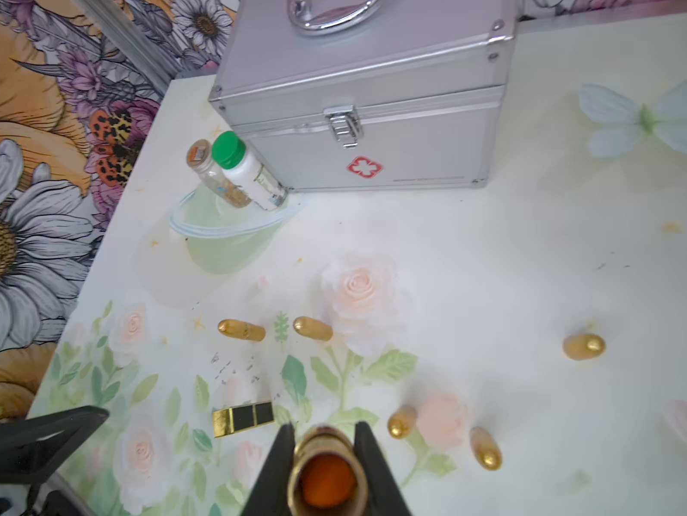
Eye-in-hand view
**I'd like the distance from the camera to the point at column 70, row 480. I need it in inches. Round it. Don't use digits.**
sixteen inches

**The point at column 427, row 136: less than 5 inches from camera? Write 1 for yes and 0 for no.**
0

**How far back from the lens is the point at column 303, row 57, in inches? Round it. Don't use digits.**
ten inches

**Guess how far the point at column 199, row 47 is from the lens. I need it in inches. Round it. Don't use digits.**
twenty-three inches

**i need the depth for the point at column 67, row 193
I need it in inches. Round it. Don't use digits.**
twenty-one inches

